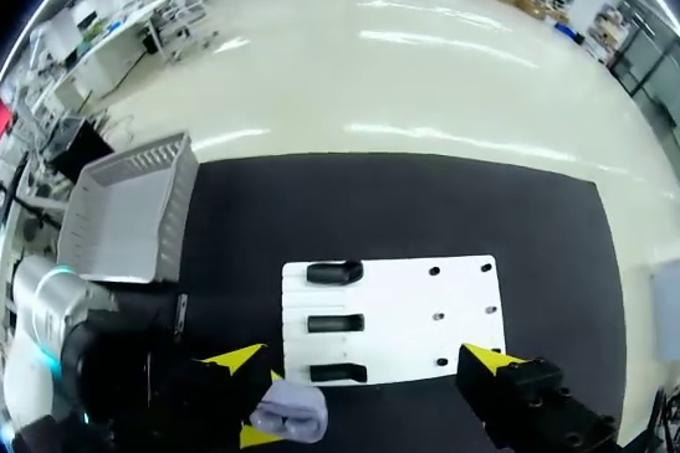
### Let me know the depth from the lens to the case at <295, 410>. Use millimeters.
133

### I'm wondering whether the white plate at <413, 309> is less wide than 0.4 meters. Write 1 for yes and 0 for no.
1

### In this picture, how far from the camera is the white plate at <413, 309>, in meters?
0.328

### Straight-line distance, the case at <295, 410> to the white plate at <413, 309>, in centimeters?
21.9

